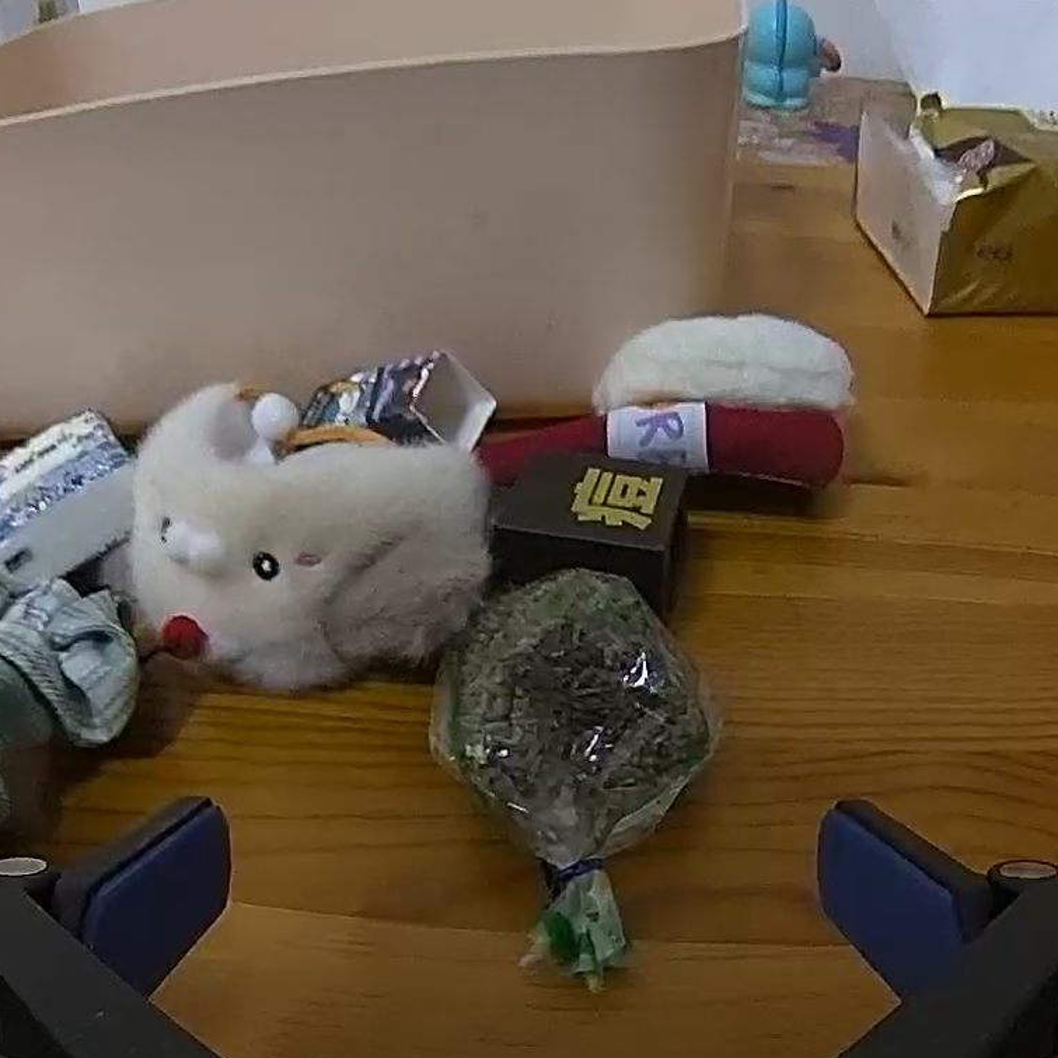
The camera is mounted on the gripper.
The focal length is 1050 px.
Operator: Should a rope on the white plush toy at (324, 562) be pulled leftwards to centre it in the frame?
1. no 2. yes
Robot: 1
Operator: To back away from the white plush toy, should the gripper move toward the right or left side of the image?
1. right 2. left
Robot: 1
